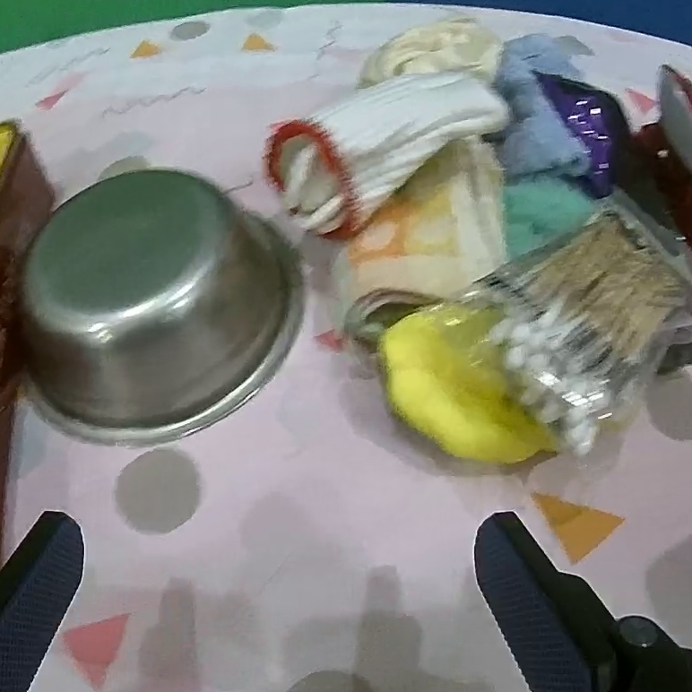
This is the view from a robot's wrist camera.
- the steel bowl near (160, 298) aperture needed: 11.1 cm
